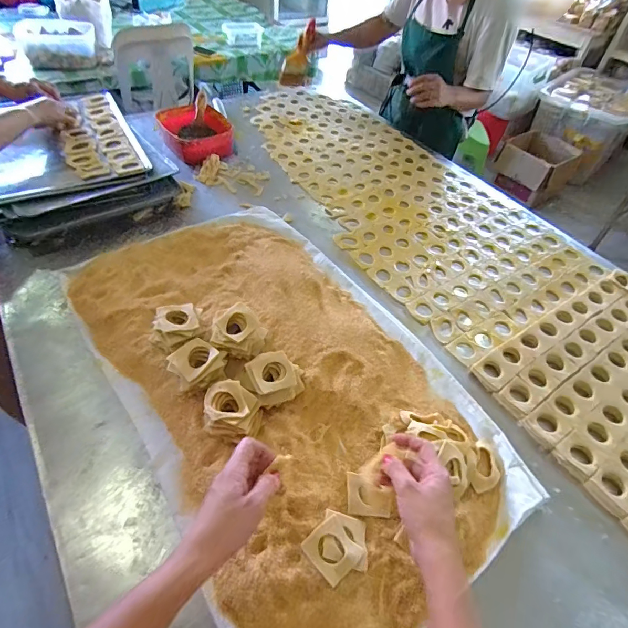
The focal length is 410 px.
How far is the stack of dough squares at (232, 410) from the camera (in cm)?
55.5
